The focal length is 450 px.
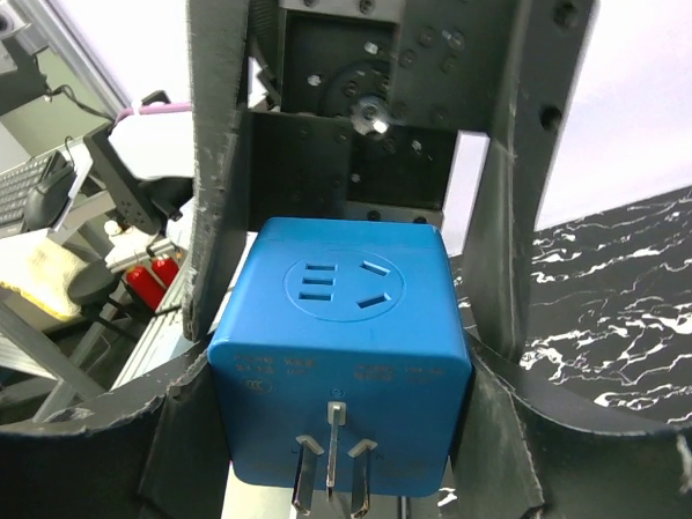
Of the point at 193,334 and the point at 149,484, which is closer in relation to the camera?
the point at 149,484

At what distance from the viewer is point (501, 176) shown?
13.4cm

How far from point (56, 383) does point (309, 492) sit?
2.646 metres

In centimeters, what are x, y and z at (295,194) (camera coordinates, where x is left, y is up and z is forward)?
(1.9, 2.4, 17.1)

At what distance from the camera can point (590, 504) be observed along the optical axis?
58 mm

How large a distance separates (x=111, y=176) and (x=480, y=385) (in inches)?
17.34

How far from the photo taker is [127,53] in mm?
658

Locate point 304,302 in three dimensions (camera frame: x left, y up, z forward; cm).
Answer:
(1.0, -1.0, 11.0)

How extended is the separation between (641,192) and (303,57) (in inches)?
27.08

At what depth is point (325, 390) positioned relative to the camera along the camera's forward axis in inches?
4.09

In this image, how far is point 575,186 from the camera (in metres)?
0.722

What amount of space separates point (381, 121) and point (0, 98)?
71.4cm

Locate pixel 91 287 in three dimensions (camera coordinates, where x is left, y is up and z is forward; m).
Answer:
(1.151, -0.126, 2.032)

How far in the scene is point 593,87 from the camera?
635 millimetres

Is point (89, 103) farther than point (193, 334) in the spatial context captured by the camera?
Yes

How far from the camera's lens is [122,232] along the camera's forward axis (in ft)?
4.419

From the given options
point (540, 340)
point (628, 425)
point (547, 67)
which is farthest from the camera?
point (540, 340)

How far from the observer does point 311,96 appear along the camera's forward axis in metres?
0.162

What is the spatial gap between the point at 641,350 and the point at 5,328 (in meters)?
2.355

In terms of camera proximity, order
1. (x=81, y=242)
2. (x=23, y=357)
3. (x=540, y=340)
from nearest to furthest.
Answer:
(x=540, y=340) → (x=23, y=357) → (x=81, y=242)

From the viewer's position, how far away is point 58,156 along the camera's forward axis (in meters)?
0.694

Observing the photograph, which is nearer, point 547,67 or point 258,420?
point 258,420

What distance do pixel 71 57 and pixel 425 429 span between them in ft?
2.486
